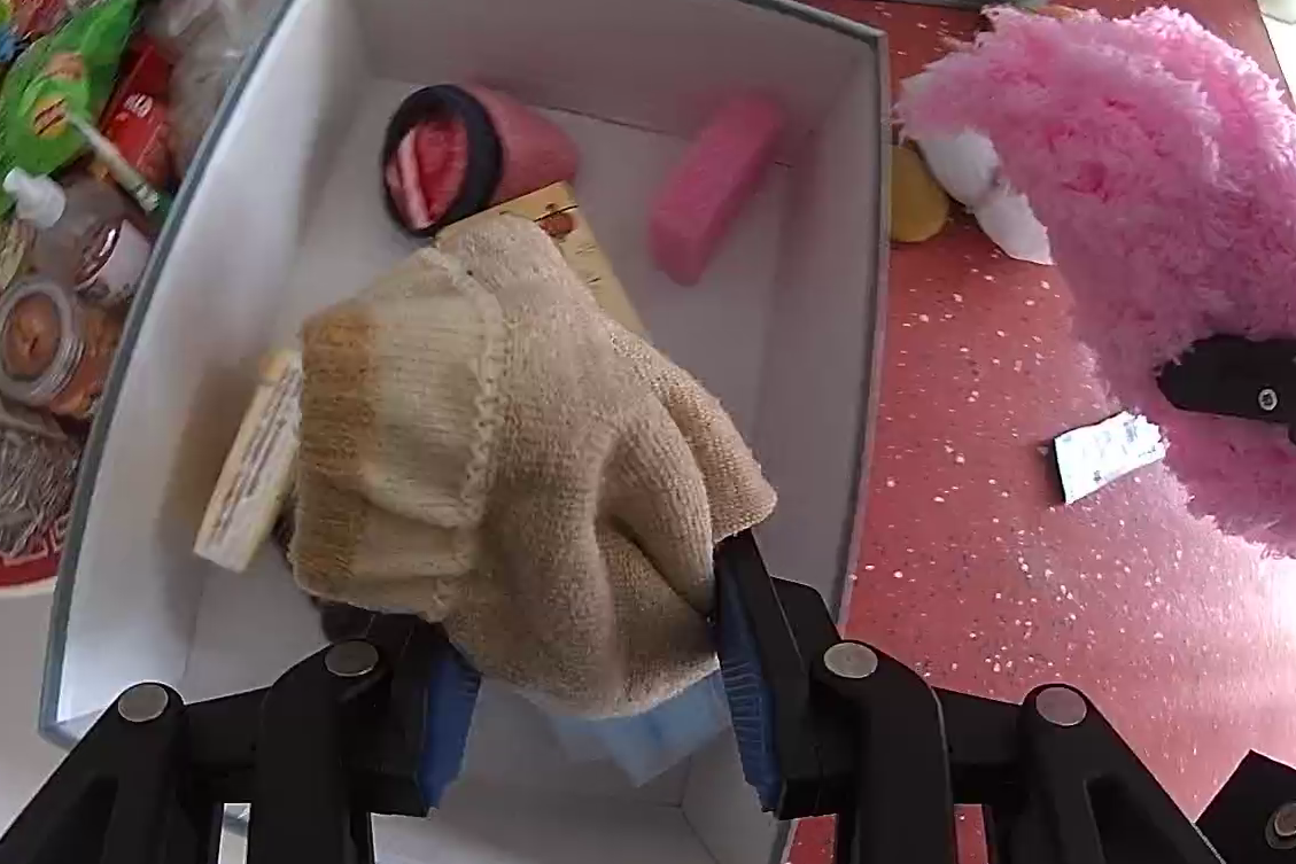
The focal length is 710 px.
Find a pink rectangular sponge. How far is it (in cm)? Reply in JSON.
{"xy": [712, 203], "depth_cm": 25.3}
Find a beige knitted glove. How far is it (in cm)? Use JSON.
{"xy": [505, 467], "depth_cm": 7.3}
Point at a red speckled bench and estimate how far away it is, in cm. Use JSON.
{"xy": [999, 479], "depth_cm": 28.2}
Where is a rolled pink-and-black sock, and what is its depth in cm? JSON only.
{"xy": [459, 152], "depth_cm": 24.5}
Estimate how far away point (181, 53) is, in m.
0.46
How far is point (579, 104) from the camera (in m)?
0.30
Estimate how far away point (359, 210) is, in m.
0.28
